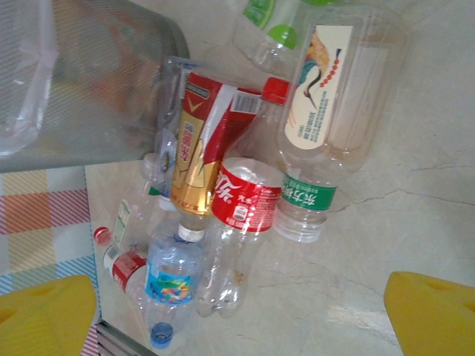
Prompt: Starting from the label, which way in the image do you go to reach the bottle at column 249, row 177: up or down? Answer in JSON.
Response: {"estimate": "down"}

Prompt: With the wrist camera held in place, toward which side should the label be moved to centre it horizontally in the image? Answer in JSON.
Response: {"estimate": "left"}

